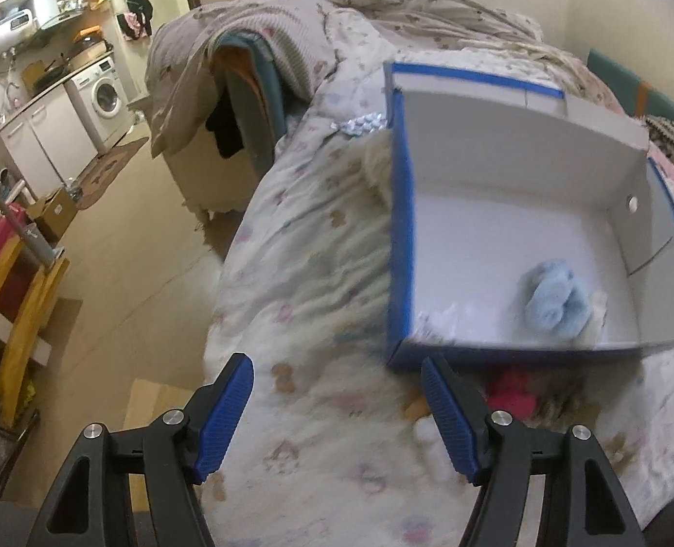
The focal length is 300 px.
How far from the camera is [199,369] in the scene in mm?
771

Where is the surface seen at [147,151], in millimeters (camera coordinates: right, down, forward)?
(-1334, -864, 1681)

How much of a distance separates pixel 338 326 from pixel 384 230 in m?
0.131

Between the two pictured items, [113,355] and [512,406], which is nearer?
[512,406]

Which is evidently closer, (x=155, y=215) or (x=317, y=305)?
(x=317, y=305)

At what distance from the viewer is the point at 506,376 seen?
0.205 metres

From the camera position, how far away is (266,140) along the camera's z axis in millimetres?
518

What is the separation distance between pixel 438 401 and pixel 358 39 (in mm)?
977

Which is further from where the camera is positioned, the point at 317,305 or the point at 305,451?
the point at 317,305

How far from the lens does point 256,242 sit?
336 millimetres

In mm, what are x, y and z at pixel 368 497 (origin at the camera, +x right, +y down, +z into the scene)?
(24, 172, 183)

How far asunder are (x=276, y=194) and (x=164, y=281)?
0.820 meters

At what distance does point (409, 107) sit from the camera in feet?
0.812

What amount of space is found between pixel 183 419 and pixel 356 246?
0.915ft

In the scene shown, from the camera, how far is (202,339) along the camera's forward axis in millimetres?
825

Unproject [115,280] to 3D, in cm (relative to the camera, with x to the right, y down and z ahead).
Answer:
(-93.0, 2.6, 100.7)

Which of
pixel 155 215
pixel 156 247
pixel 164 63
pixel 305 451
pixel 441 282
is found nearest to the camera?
pixel 305 451

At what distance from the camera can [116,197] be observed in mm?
1385

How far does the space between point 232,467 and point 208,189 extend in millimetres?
903

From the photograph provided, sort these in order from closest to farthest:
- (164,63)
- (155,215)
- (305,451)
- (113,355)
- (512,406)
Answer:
(512,406) → (305,451) → (164,63) → (113,355) → (155,215)

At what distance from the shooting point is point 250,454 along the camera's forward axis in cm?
20.3

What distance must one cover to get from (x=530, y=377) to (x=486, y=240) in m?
0.151

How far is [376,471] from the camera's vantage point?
195 millimetres
